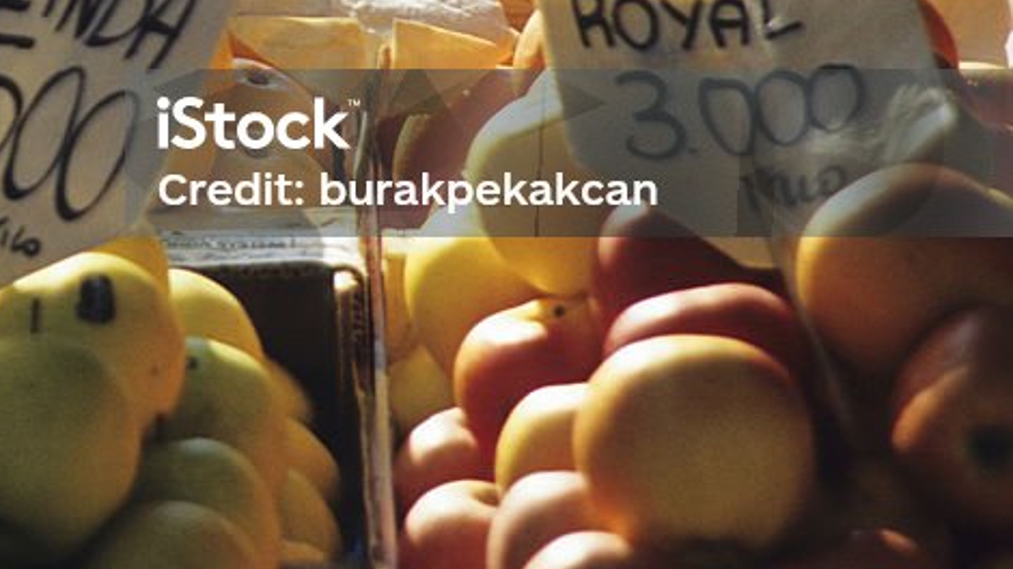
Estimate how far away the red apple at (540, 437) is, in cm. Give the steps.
Edge pixels: (585, 384), (500, 490)
Real size: about 4.9 cm
Size in the image = sqrt((585 - 500)^2 + (490 - 384)^2) = 136 px
Focal length: about 6680 px
Distance from the camera = focal length * real size / size in the image = 6680 * 4.9 / 136 = 240.7 cm
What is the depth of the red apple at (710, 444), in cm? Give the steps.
Edge pixels: (572, 444), (816, 444)
Real size: about 8.5 cm
Size in the image = 816 - 572 = 244 px
Distance from the camera = focal length * real size / size in the image = 6680 * 8.5 / 244 = 232.7 cm
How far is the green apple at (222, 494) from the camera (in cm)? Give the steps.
Edge pixels: (141, 464), (281, 531)
Real size: about 5.5 cm
Size in the image = sqrt((281 - 141)^2 + (531 - 464)^2) = 155 px
Distance from the camera = focal length * real size / size in the image = 6680 * 5.5 / 155 = 237.0 cm
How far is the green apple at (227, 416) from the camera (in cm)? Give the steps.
Edge pixels: (163, 417), (287, 472)
Real size: about 4.8 cm
Size in the image = sqrt((287 - 163)^2 + (472 - 417)^2) = 136 px
Distance from the camera = focal length * real size / size in the image = 6680 * 4.8 / 136 = 235.8 cm
